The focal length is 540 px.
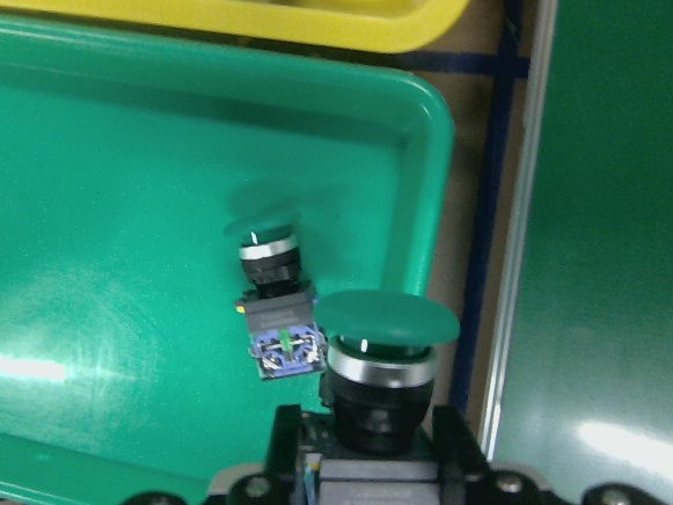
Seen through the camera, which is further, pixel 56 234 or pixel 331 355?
pixel 56 234

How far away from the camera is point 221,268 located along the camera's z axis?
0.286 metres

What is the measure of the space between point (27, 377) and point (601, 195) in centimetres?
30.9

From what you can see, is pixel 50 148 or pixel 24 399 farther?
pixel 24 399

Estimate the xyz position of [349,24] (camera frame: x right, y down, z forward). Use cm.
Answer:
(0.6, -10.0, 23.6)

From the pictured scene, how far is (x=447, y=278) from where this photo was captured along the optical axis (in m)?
0.276

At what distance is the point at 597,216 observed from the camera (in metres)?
0.202

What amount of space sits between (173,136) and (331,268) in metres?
0.108

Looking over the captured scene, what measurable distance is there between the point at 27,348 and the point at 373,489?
0.820 feet

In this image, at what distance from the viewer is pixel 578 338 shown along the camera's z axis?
0.208 m

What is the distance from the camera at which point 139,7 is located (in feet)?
0.796

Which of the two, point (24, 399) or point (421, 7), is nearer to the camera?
point (421, 7)

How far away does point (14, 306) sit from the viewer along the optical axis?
0.988ft

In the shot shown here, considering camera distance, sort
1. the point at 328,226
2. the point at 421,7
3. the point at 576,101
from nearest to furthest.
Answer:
1. the point at 576,101
2. the point at 421,7
3. the point at 328,226

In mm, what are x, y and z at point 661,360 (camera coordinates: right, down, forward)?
(123, 41, 206)

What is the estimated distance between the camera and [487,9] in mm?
258

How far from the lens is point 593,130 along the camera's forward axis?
19.8 centimetres

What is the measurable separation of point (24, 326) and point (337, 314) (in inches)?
8.92

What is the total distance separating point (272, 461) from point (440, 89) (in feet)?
0.659

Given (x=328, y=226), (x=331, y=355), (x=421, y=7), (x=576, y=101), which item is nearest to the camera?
(x=331, y=355)

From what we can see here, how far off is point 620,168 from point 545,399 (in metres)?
0.092

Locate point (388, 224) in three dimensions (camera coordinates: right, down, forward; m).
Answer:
(0.026, -0.014, 0.274)

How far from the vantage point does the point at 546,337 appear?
0.210m
